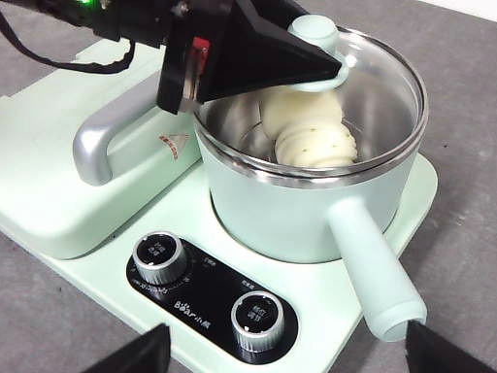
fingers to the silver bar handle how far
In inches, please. approx. 9.4 inches
